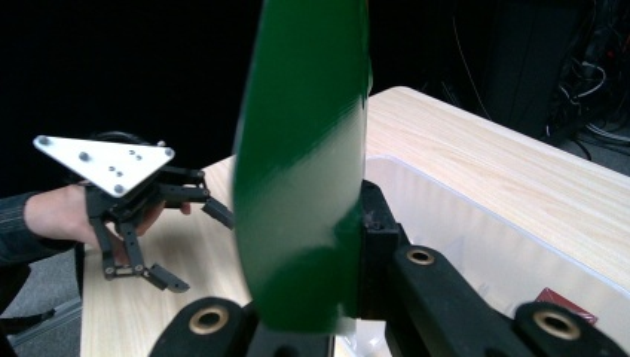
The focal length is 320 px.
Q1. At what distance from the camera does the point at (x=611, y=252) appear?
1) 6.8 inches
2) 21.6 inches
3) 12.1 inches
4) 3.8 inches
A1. 3

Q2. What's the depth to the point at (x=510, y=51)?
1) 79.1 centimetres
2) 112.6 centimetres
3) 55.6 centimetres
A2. 2

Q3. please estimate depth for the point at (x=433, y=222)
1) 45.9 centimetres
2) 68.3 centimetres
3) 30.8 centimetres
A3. 3

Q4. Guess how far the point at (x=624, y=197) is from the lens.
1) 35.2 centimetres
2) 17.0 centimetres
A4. 1

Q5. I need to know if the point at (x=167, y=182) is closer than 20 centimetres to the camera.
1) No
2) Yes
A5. 1

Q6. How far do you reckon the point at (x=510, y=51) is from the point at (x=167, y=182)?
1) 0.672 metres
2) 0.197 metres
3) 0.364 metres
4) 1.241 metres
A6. 4

